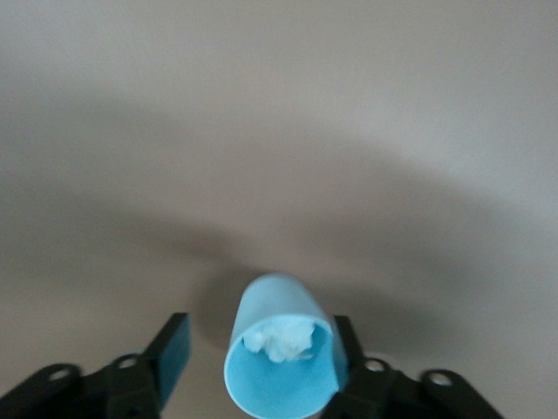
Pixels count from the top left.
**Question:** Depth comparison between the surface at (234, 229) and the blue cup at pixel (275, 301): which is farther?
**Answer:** The surface at (234, 229).

